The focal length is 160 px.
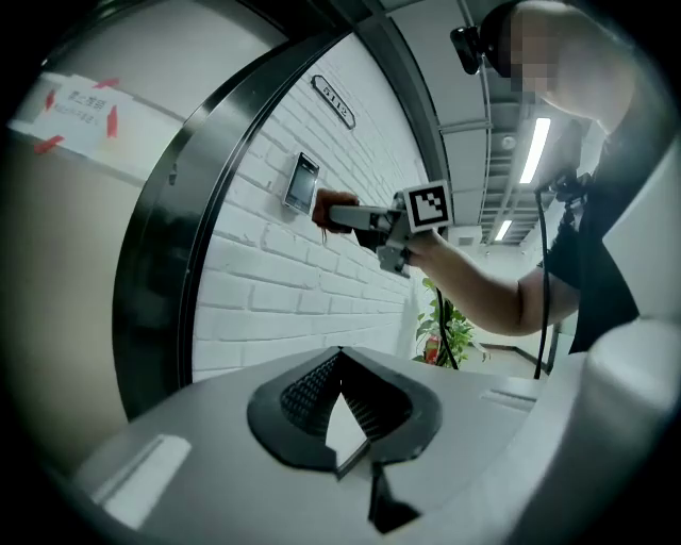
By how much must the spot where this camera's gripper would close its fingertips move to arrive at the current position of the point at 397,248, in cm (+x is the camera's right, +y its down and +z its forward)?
(7.9, -8.8, 13.0)

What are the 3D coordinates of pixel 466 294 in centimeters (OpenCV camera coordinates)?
(21.5, 4.0, 23.4)

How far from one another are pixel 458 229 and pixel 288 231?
448.3 cm

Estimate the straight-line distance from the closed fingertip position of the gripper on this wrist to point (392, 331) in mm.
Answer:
1012

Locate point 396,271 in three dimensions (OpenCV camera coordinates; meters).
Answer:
(0.097, 0.002, 0.273)

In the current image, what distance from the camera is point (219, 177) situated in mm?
207

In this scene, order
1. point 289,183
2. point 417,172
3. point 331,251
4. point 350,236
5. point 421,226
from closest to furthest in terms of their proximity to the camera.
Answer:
1. point 421,226
2. point 289,183
3. point 331,251
4. point 350,236
5. point 417,172

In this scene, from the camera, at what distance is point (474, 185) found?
2116 millimetres

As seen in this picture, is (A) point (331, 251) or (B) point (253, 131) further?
(A) point (331, 251)

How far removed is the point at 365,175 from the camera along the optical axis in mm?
652

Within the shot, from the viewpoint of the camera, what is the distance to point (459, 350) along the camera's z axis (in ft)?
3.63

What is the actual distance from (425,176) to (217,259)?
7.412 feet

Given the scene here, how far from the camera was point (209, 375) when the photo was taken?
0.23 metres

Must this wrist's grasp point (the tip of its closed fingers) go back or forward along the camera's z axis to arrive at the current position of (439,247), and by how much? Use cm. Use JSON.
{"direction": "forward", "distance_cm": 12.6}

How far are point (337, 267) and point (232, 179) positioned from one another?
1.243 feet

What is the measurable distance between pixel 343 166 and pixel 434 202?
0.45m

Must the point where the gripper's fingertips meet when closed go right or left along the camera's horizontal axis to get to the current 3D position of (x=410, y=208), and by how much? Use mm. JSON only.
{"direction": "right", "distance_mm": 88}

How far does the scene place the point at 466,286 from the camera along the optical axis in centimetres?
23.1

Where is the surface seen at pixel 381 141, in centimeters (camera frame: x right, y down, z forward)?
(24.4, -79.5, 80.8)

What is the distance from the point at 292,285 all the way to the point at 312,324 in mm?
137

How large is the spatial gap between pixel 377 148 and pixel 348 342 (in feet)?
3.24

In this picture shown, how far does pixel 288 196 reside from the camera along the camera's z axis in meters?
0.33

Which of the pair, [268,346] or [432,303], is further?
[432,303]

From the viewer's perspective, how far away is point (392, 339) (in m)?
1.02

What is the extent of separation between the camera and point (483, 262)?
12.341ft

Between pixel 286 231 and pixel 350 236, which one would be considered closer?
pixel 286 231

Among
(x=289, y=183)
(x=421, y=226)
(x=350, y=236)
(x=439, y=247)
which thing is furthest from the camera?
(x=350, y=236)
